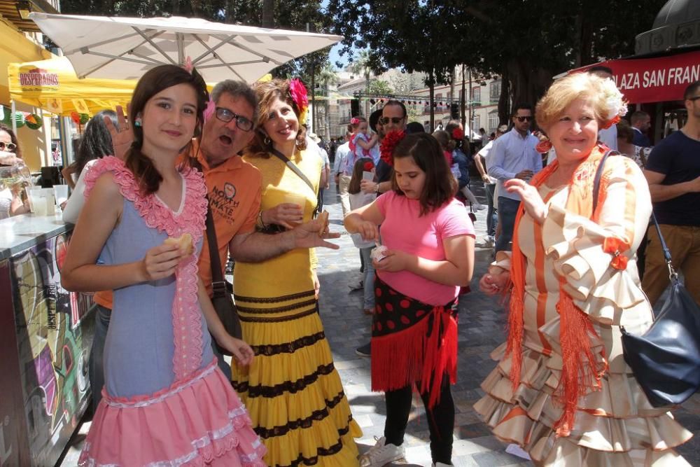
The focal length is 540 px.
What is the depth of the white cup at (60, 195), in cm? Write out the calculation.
Endpoints: (59, 184), (59, 205)
Real size ≈ 16.6 cm
Size in pixels = 205 - 184 = 21 px
Depth = focal length · real size / size in pixels = 540 · 16.6 / 21 = 426.9 cm
